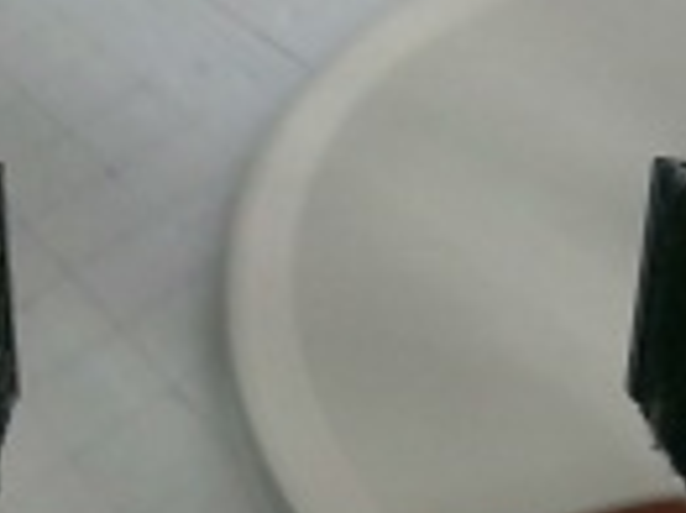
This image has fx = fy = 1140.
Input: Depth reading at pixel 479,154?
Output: About 24.2 centimeters from the camera.
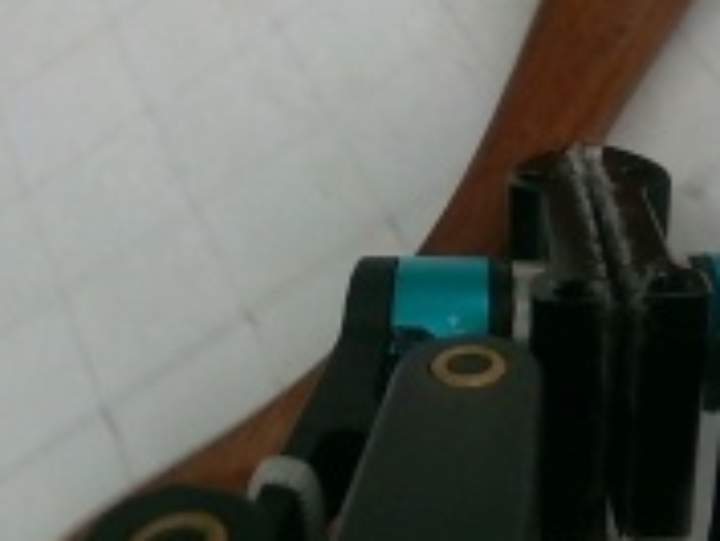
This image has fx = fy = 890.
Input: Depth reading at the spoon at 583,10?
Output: About 9.5 centimeters from the camera.
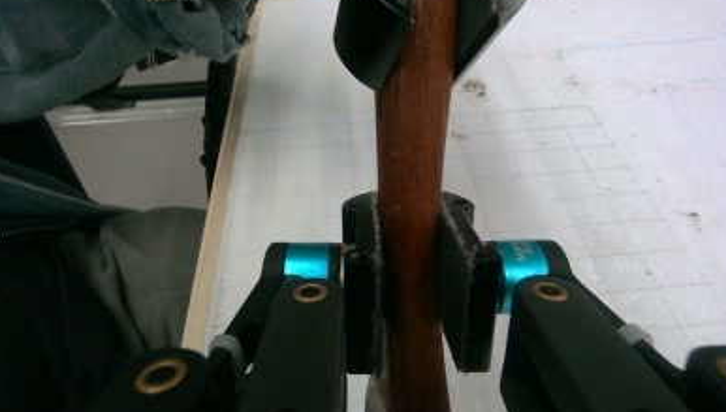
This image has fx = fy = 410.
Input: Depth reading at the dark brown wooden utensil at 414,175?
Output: About 8.5 centimeters from the camera.
